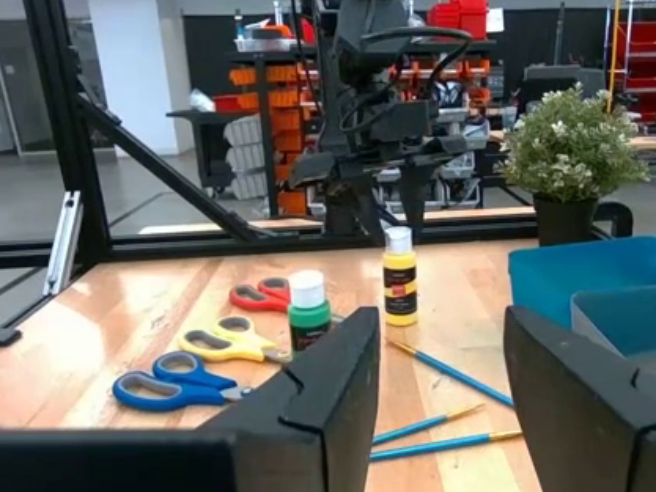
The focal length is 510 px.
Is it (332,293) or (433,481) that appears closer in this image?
(433,481)

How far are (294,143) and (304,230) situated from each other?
1949mm

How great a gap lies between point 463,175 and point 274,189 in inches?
42.43

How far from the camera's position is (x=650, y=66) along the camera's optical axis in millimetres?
3561

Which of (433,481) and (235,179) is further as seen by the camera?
(235,179)

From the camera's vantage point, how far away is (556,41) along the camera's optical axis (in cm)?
437.2

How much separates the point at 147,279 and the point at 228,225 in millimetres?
134

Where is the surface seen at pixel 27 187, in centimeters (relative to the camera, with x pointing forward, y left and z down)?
(450.2, 244.6, -48.1)

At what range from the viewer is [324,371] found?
7.5 centimetres

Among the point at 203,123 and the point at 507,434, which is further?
the point at 203,123

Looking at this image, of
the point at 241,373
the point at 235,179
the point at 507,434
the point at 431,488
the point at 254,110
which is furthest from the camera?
the point at 235,179

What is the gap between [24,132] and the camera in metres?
5.25

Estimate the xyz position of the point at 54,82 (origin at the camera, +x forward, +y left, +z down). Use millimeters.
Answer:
(705, 352, -213)

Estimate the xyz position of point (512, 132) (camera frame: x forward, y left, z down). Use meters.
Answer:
(0.666, -0.250, -0.154)

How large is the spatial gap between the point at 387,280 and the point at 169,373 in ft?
0.70

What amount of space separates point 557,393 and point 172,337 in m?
0.51

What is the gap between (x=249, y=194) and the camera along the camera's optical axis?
10.203 ft

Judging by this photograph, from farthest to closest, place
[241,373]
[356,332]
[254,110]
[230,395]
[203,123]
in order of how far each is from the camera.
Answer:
[203,123]
[254,110]
[241,373]
[230,395]
[356,332]

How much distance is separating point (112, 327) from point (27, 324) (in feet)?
0.34

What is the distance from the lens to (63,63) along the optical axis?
2.292 ft

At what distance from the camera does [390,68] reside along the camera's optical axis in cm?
47.2

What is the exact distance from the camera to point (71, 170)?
740mm

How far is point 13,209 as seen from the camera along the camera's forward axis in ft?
12.88
